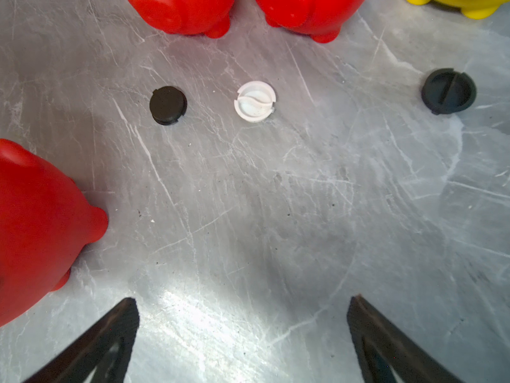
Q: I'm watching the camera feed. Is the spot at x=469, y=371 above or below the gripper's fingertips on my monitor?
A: In the photo, the spot at x=469, y=371 is below the gripper's fingertips.
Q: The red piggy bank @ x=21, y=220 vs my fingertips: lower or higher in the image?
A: The red piggy bank @ x=21, y=220 is higher in the image.
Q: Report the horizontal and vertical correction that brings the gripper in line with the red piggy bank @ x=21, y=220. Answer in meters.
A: Roughly 0.127 metres to the left and 0.018 metres up.
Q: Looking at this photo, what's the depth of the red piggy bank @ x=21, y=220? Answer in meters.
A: I'd estimate 0.122 metres.
